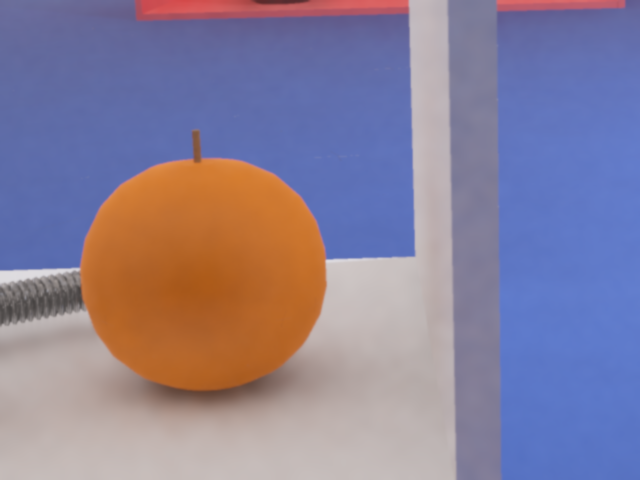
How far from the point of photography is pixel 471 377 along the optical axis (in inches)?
14.66

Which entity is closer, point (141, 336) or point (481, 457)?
point (481, 457)

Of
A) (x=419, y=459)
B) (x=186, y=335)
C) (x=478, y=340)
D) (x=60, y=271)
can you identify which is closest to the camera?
(x=478, y=340)

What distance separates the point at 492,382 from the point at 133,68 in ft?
3.198

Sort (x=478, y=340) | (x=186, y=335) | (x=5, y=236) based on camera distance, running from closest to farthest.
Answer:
(x=478, y=340)
(x=186, y=335)
(x=5, y=236)

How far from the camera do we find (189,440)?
0.423 metres

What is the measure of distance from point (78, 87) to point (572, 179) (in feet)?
1.781

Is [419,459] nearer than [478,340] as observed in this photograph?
No

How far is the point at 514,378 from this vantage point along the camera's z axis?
0.495 m

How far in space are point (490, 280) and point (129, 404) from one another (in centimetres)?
14.1

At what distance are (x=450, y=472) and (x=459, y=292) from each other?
0.186 feet

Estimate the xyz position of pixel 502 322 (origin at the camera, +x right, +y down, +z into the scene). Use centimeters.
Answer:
(7.0, 3.2, 55.5)

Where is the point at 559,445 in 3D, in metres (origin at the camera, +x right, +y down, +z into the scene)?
(0.073, 0.062, 0.438)

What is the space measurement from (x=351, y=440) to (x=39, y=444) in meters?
0.092

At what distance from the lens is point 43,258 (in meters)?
0.675

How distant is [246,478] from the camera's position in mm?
395

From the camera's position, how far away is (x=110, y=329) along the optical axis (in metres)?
0.441

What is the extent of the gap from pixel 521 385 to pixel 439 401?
0.177 ft

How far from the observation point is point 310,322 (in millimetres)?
451

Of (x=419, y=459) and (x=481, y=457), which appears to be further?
(x=419, y=459)

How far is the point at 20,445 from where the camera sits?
1.392 ft

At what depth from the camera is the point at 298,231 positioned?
44.3 cm

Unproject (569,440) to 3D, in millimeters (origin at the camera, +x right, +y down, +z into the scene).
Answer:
(76, 61, 441)
